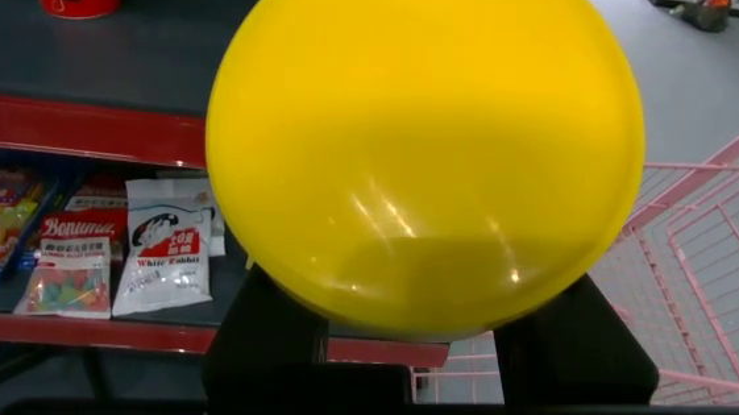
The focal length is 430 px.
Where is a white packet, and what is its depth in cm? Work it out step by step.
Location: (165, 272)
Edges: (161, 309), (174, 199)
Size in pixels = sqrt((174 - 161)**2 + (309 - 199)**2) = 111 px
Actual size ~ 17.6 cm
Depth = focal length * actual size / size in pixels = 430 * 17.6 / 111 = 68.2 cm
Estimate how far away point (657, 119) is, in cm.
224.1
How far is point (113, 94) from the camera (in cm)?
33.2
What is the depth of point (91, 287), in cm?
64.0
